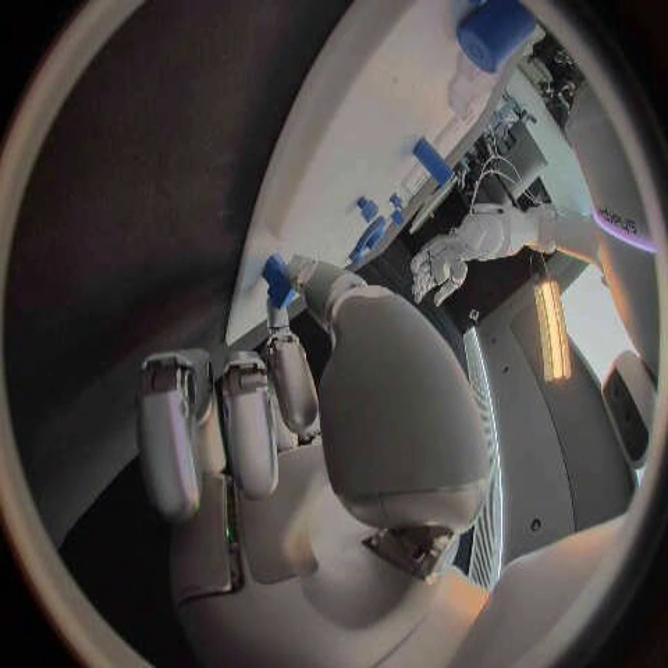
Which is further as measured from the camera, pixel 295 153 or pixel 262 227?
pixel 262 227

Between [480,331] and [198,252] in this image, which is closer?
[198,252]

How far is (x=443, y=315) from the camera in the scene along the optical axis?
218.8 cm

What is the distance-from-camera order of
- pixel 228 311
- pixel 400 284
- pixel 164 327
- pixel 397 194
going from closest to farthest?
pixel 164 327 → pixel 228 311 → pixel 397 194 → pixel 400 284

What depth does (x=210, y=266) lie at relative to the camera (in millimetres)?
87

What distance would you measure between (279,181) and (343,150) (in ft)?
0.101

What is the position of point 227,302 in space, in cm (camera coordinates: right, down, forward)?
(-7.3, -1.8, 12.4)

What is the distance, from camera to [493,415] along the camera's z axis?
1325mm

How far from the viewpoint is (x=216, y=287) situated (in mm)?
102

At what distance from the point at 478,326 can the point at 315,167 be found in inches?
125.99

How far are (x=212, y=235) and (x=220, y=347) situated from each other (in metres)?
0.109

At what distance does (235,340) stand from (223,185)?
136 mm

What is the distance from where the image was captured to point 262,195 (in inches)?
3.02

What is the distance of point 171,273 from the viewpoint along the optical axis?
68 millimetres

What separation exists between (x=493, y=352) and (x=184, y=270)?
2783 mm

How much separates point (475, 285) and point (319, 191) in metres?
3.096

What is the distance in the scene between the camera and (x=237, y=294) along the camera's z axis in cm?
11.8

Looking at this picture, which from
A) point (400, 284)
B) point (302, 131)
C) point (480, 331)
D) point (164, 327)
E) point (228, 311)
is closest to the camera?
point (302, 131)

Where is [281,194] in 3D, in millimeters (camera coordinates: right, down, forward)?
(-21, -50, 73)

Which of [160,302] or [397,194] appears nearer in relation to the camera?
[160,302]

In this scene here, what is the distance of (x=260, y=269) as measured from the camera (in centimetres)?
12.0

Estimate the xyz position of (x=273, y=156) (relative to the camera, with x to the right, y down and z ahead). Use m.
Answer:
(-0.024, -0.062, 0.065)

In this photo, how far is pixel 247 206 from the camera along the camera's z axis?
79 millimetres
